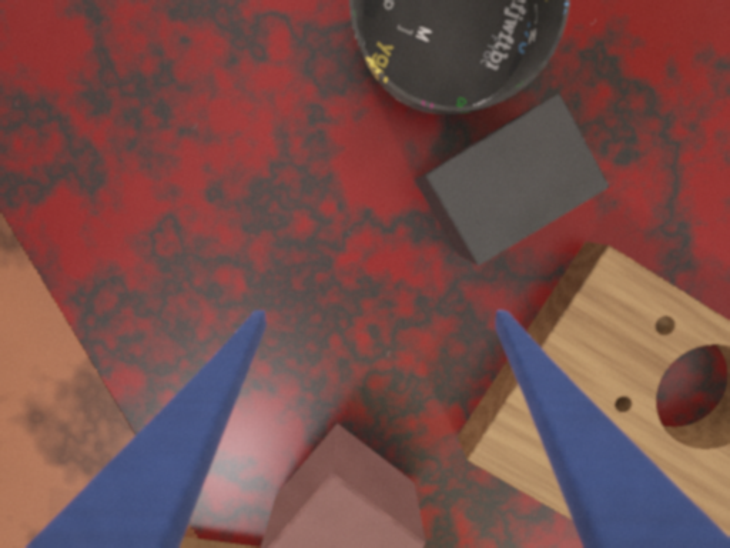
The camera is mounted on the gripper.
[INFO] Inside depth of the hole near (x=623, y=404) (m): 0.009 m
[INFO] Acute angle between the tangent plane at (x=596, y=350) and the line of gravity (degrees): 90°
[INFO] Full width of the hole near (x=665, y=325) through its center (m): 0.008 m
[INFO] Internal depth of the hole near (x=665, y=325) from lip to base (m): 0.005 m
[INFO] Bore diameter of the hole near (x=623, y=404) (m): 0.007 m
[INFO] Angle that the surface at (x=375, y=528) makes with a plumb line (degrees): 90°
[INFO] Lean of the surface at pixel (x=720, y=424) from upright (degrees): 0°
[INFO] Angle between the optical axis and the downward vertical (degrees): 8°
